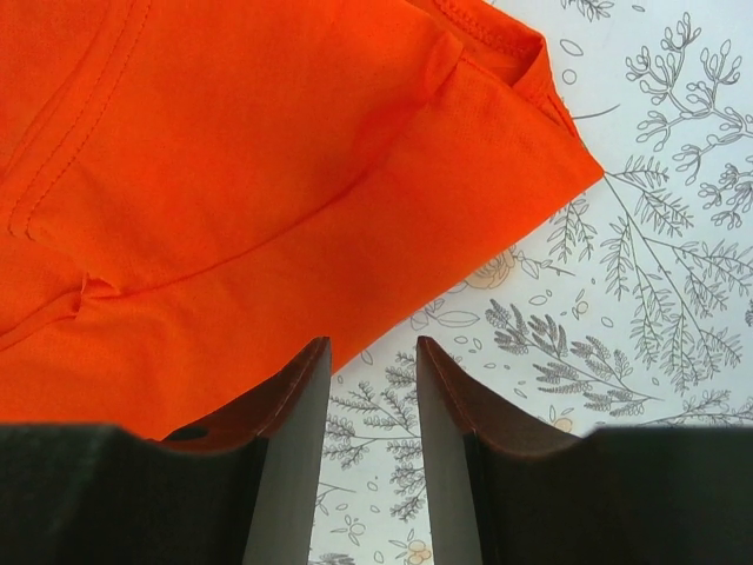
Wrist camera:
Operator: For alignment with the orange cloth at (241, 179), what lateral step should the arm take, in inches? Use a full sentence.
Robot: The left-right offset of the orange cloth at (241, 179) with respect to the end effector is 2.1 inches left.
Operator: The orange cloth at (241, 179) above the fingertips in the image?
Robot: Yes.
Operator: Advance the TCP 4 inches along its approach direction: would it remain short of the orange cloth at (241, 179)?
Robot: No
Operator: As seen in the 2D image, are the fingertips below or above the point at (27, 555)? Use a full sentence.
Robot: The fingertips appear above the point at (27, 555) in the 2D image.
